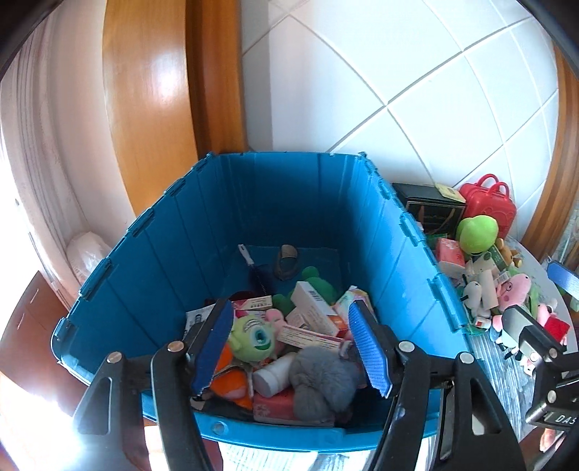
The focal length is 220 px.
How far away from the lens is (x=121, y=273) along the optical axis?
227 mm

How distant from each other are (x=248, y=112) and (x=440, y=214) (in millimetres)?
691

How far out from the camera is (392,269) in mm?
288

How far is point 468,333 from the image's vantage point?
131mm

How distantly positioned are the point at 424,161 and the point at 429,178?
0.07 meters

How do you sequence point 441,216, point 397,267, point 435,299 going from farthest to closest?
point 441,216
point 397,267
point 435,299

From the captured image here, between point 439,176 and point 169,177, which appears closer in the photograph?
point 169,177

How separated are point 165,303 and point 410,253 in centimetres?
36.8

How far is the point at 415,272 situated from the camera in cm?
22.8

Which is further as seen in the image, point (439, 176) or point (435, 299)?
point (439, 176)

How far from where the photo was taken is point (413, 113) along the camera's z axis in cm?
53.9

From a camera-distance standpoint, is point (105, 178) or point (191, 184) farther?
point (105, 178)

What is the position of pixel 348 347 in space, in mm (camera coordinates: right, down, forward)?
(82, 141, 277)

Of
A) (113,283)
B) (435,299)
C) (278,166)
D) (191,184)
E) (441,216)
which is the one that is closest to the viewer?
(435,299)

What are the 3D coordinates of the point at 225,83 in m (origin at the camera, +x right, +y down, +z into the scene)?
(-0.159, -0.407, 0.437)

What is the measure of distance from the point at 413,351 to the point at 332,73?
0.69m

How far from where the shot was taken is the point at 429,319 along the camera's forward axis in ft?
0.61

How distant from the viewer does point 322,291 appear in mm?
437

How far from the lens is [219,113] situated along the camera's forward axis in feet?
1.60

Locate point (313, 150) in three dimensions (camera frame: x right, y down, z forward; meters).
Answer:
(0.077, -0.297, 0.654)

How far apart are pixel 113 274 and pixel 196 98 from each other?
1.570 feet

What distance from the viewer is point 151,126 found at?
17.98 inches

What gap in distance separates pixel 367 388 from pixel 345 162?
19.98 inches
